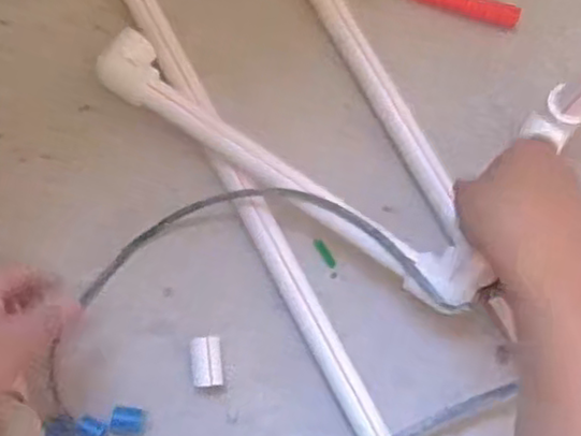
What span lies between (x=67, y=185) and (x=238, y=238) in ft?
0.520

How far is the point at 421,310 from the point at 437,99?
191 mm

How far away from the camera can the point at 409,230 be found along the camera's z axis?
0.653 meters

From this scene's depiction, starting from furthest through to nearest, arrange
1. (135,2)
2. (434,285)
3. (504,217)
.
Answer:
(135,2) > (434,285) > (504,217)

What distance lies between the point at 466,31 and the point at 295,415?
38.2cm

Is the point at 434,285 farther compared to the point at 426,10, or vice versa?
the point at 426,10

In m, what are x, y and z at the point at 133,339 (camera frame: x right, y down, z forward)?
(-0.130, 0.101, 0.612)

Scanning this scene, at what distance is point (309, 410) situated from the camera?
1.986 ft

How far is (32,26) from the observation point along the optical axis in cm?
68.7

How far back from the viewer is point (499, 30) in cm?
70.5

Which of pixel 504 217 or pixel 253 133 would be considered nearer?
pixel 504 217

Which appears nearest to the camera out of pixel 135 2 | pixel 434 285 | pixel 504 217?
pixel 504 217

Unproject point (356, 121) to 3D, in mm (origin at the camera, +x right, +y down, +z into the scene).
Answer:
(59, -87, 675)

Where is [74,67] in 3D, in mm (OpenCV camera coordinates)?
(-199, -139, 679)

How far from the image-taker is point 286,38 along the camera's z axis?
27.12 inches

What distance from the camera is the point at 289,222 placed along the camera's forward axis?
2.122 ft

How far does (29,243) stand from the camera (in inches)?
24.18

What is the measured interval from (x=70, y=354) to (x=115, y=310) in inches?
1.96

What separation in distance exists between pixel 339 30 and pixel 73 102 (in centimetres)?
24.9

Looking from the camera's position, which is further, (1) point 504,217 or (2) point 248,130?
(2) point 248,130

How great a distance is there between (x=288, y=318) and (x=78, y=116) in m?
0.260

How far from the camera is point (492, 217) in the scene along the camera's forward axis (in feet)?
1.487

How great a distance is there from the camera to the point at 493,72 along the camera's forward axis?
68.4cm
